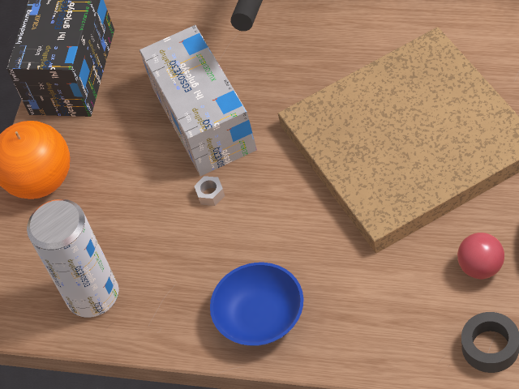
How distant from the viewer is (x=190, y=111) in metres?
1.287

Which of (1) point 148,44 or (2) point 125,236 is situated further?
(1) point 148,44

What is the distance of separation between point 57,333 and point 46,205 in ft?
0.484

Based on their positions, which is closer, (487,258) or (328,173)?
(487,258)

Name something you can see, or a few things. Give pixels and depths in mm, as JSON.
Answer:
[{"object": "box", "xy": [406, 138], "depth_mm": 1283}]

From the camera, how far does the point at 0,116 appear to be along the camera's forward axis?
2636mm

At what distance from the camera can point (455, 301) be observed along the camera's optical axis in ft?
3.937

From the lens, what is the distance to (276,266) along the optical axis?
1.223 m

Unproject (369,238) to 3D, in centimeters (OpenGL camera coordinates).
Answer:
(10.4, -4.2, -123.5)

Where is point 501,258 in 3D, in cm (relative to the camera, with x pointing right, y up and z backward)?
(22.0, -5.9, -118.5)

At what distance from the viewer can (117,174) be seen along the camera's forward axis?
1.341m

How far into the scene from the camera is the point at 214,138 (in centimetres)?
128.8

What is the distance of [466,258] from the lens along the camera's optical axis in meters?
1.184

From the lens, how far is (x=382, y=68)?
1336mm

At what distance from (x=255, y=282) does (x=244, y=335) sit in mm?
56

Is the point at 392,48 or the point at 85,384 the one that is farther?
the point at 85,384

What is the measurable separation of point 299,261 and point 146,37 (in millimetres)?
346

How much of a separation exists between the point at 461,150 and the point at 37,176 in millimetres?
417
